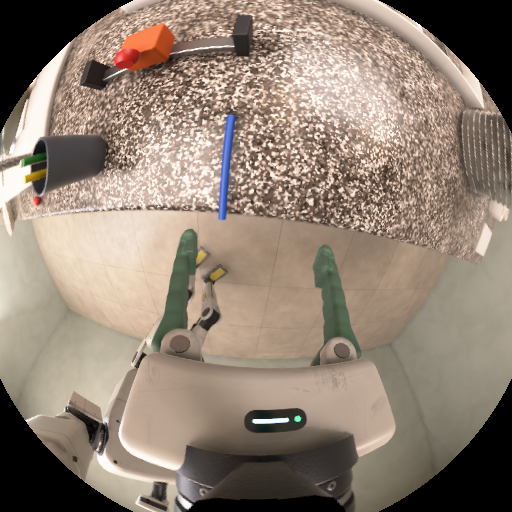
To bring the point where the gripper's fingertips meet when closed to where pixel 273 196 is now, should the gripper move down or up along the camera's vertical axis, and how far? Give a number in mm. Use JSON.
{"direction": "up", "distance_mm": 81}

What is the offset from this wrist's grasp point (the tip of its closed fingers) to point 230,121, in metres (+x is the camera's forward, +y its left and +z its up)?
(-0.001, 0.036, 0.171)

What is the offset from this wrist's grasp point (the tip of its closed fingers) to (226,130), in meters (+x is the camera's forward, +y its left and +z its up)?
(0.006, 0.041, 0.161)

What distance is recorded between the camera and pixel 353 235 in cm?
122.0

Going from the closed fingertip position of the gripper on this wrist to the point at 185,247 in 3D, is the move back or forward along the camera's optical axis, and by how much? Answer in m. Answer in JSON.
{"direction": "back", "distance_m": 0.040}

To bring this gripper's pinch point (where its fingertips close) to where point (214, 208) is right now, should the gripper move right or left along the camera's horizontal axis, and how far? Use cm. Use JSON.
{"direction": "left", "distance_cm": 6.6}

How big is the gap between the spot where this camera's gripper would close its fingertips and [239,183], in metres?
0.115

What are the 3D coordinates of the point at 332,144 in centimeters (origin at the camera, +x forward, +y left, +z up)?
(19.8, -11.3, 16.5)

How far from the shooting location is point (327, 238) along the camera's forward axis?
123.5 centimetres

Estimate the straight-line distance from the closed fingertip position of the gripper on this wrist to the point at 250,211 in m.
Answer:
0.099

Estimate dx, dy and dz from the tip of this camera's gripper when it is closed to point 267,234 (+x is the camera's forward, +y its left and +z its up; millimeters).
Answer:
(1042, -80, 148)

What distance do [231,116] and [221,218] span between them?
0.491ft

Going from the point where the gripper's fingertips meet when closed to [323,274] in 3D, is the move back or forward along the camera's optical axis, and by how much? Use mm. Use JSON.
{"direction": "back", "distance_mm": 32}

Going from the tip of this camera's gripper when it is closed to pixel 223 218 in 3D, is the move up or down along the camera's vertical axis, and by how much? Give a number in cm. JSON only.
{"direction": "up", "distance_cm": 4.9}

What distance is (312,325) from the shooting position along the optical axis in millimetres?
1771

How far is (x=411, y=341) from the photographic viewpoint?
71.64 inches

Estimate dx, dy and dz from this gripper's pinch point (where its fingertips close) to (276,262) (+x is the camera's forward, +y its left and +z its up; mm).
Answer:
(1162, -159, -58)

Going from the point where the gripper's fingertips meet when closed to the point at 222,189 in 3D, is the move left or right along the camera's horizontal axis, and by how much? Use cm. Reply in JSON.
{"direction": "left", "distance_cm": 4.9}
